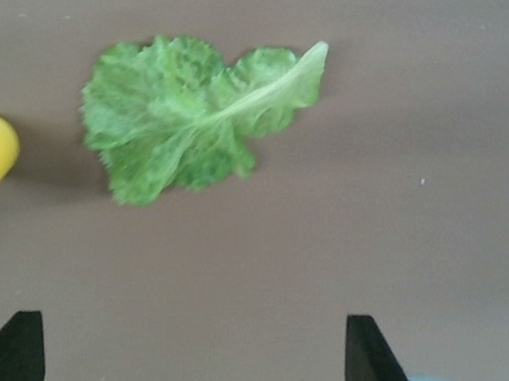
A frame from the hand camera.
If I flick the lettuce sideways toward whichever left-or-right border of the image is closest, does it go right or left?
Left
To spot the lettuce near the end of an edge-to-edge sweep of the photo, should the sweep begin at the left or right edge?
Right
